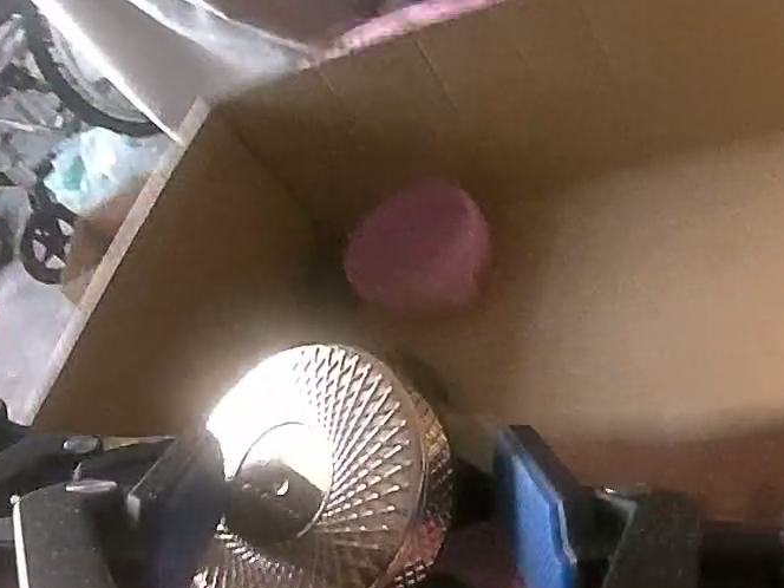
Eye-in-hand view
If the image were displayed upside down on a monitor, which of the pink cup or the lid would a viewer see further down the screen? The pink cup.
Sliding the box at [603, 95] straight sideways out of the frame, which way is the longer trip, left or right? Left.
If the camera were focused on the lid, would switching to the pink cup mean focusing farther away? Yes.
If the robot kept only the left half of the image, would the part of the box at [603, 95] still be visible? No.
If you crop this photo a little at a time from the bottom edge, which of the lid or the pink cup gets cut off first? The lid.
